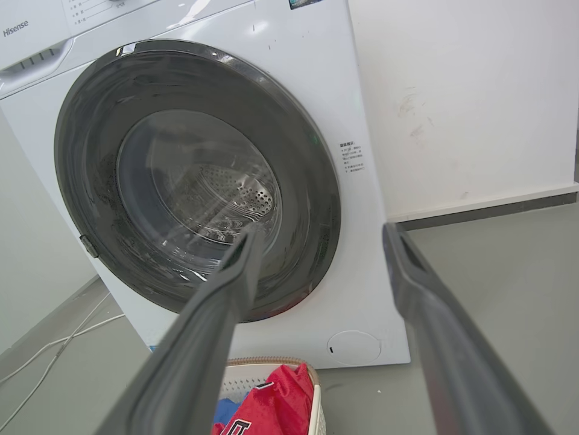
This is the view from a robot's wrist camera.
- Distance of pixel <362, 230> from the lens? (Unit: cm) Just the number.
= 48.2
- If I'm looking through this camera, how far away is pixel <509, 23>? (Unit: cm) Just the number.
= 75.6
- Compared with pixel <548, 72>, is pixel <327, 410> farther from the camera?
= no
